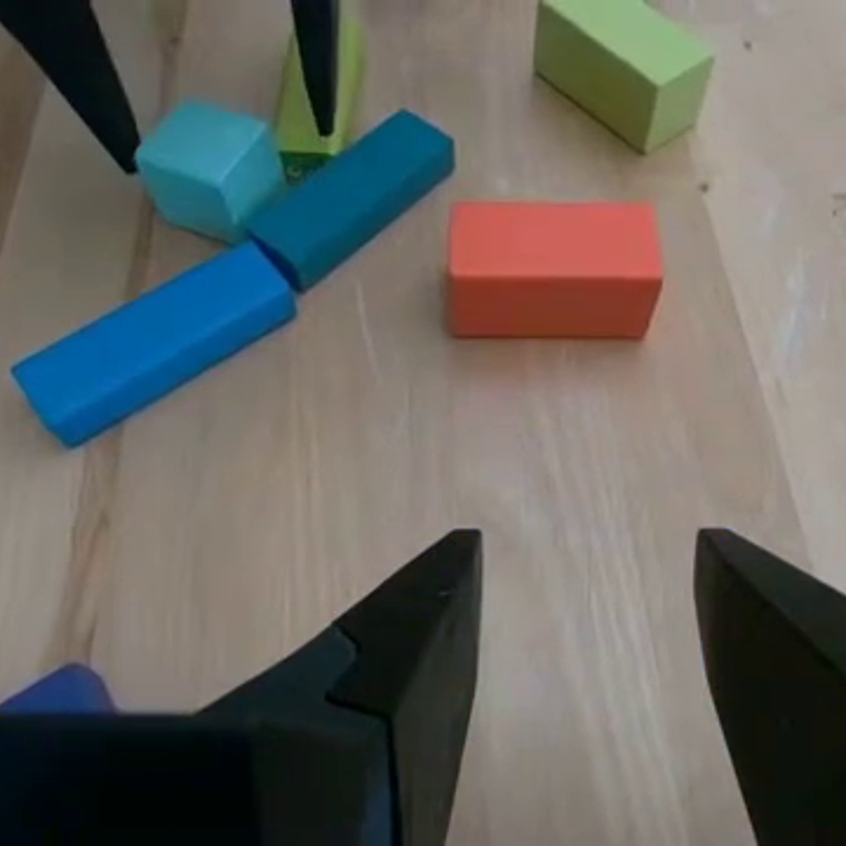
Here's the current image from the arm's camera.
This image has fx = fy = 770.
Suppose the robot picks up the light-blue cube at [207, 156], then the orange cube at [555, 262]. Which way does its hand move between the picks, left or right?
right
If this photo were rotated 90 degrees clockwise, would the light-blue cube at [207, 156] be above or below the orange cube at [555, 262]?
above
